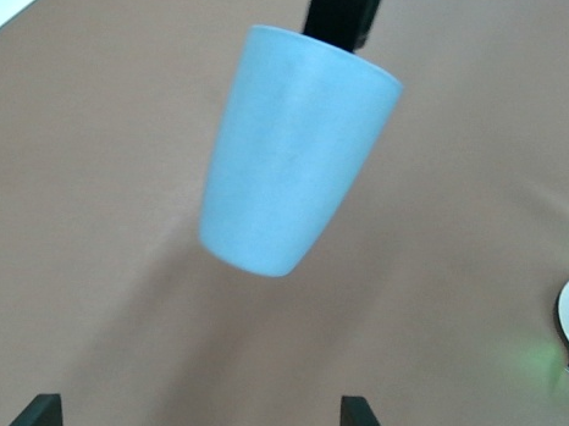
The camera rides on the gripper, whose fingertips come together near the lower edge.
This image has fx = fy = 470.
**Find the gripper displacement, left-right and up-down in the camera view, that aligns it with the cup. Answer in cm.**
5.0 centimetres to the right; 10.9 centimetres up

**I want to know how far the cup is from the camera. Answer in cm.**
roughly 28.0 centimetres

